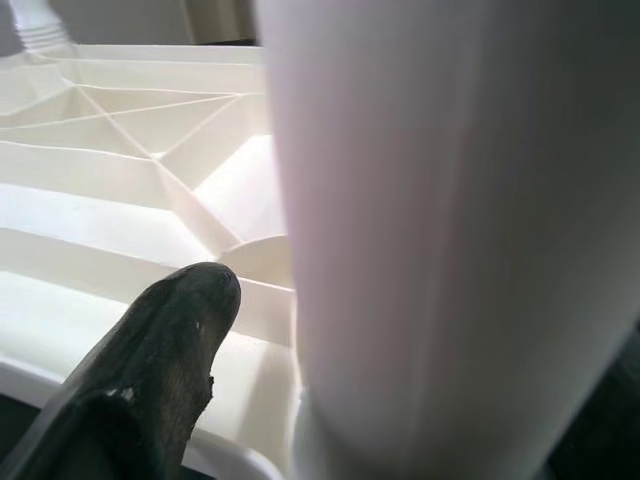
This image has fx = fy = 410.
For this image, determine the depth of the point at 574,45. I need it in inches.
Close to 1.5 inches.
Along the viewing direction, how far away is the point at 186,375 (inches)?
It's roughly 2.6 inches from the lens.
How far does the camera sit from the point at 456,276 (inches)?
It's about 2.2 inches away.
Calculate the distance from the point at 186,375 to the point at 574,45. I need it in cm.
I get 6.8 centimetres.
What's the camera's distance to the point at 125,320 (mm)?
It's roughly 69 millimetres from the lens.
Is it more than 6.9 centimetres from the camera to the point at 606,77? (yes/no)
No.
